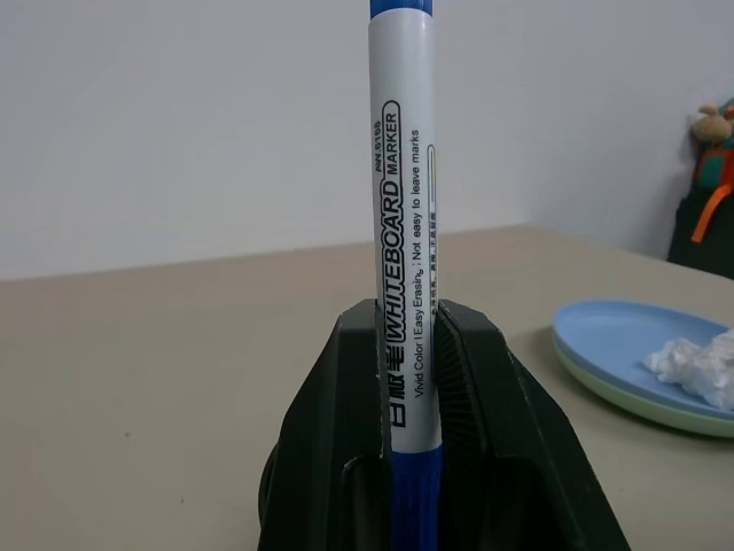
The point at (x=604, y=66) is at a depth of 84 cm.
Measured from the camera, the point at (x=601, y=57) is 83 cm away.
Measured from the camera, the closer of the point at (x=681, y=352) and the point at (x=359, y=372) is the point at (x=359, y=372).
